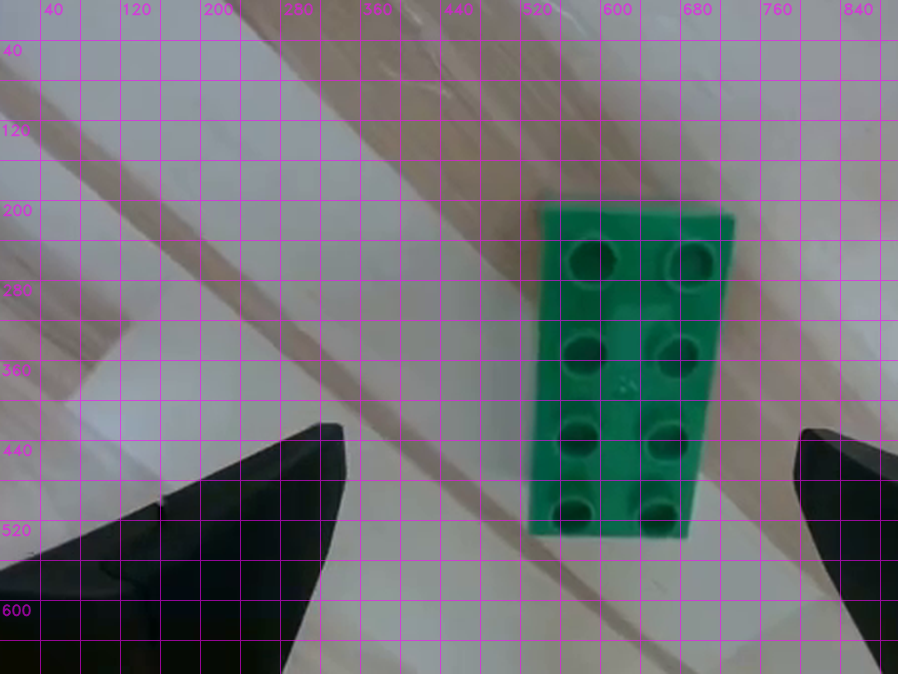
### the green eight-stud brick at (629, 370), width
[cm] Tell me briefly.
The span of the green eight-stud brick at (629, 370) from edge to edge is 3.1 cm.

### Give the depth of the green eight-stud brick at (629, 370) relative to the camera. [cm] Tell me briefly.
The camera sees the green eight-stud brick at (629, 370) at a depth of 11.3 cm.

